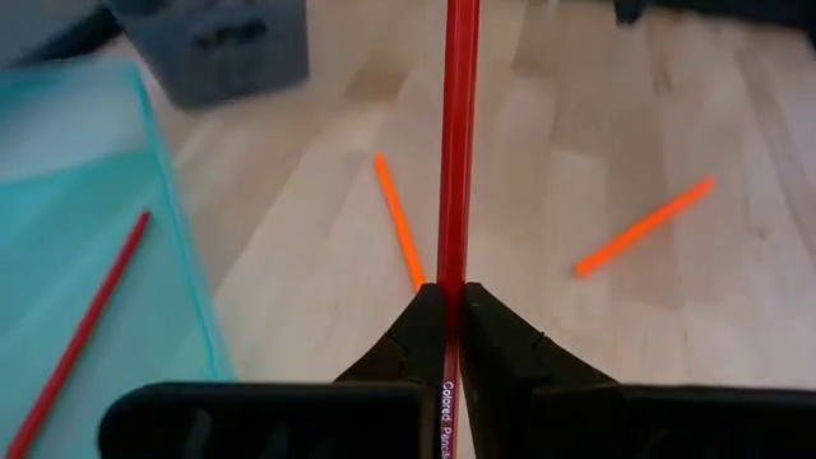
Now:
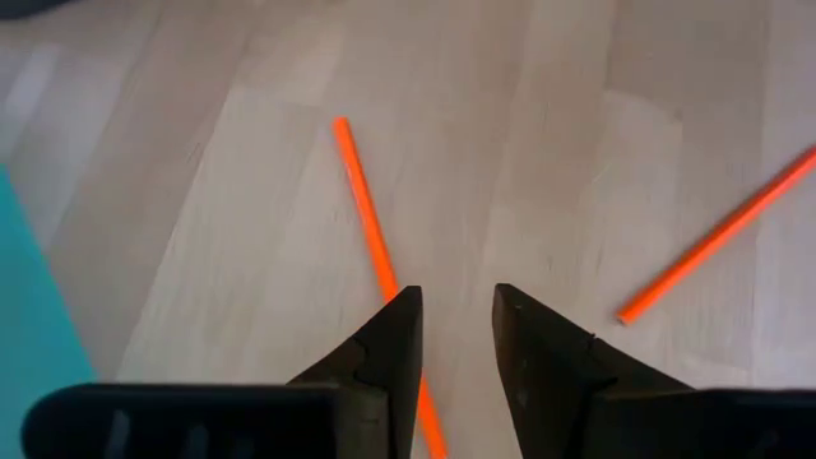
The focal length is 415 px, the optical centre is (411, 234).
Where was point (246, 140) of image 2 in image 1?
[318, 169]
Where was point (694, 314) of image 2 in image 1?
[631, 274]
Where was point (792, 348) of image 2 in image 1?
[713, 299]
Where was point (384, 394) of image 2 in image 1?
on the gripper
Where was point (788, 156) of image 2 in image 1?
[685, 184]
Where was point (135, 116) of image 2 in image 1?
[253, 156]
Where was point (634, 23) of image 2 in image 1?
[565, 115]
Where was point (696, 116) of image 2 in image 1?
[615, 161]
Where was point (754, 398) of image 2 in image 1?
on the gripper
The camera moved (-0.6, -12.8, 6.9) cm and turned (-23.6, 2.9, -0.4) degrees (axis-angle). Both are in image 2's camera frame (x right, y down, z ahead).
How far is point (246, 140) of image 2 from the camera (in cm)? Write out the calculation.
Same point in image 1: (318, 169)
Lens distortion: small
Corrected for the turn = (318, 169) rotated by (23.6, -2.9, 0.4) degrees = (278, -34)
Shift in y = -34 − 140 = -174 px
Pixels from centre = -34 − 234 = -268 px
Depth = (focal length × move down − pixels from centre × move ahead) ÷ shift = (415 × (-12.8) − (-268) × 6.9) ÷ (-174) = (-5312 − (-1849.2)) ÷ (-174) = -3462.8 ÷ (-174) = 19.9 cm
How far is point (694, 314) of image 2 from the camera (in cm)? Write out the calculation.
Same point in image 1: (631, 274)
Lens distortion: small
Corrected for the turn = (631, 274) rotated by (23.6, -2.9, 0.4) degrees = (614, 101)
Shift in y = 101 − 314 = -213 px
Pixels from centre = 101 − 234 = -133 px
Depth = (focal length × move down − pixels from centre × move ahead) ÷ shift = (415 × (-12.8) − (-133) × 6.9) ÷ (-213) = (-5312 − (-917.7)) ÷ (-213) = -4394.3 ÷ (-213) = 20.6 cm
